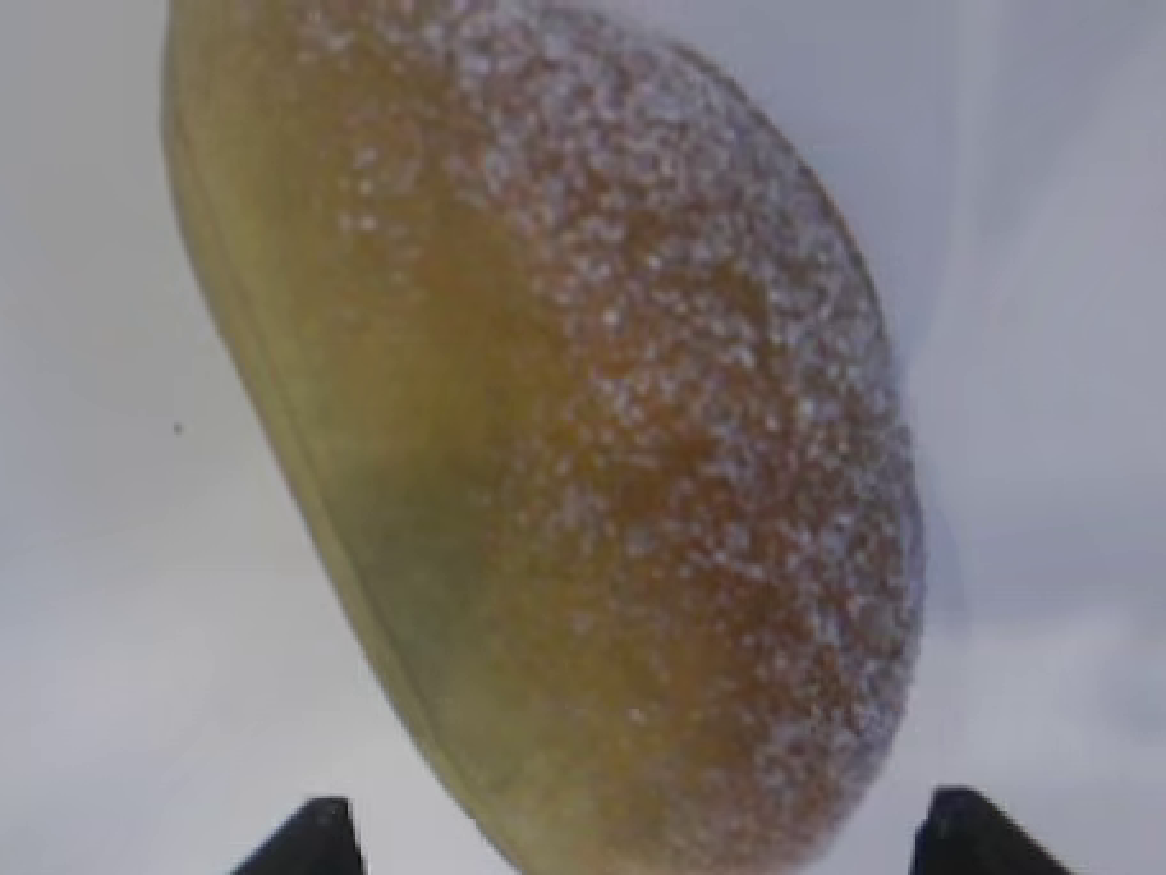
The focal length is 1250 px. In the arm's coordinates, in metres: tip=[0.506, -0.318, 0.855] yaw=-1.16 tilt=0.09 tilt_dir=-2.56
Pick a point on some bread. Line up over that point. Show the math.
Bread: pixel (589, 487)
Going straight down, the gripper lands at: (630, 814)
Offset right in the picture ≈ -0.003 m
Offset up in the picture ≈ 0.035 m
Picture right, in the arm's axes = (cos(yaw), sin(yaw)) = (cos(-1.16), sin(-1.16)) = (0.399, -0.917)
Picture up, in the arm's axes = (-sin(yaw), cos(yaw)) = (0.917, 0.399)
Move = offset right × picture right + offset up × picture up = -0.003 × (0.399, -0.917) + 0.035 × (0.917, 0.399) = (0.031, 0.017) m
Goal = tip + move = (0.506, -0.318) + (0.031, 0.017) = (0.537, -0.301) m
Distance to move = √(0.031² + 0.017²) = 0.035 m
Lined up already (within 0.02 m)? 0.035 ≥ 0.02, so no
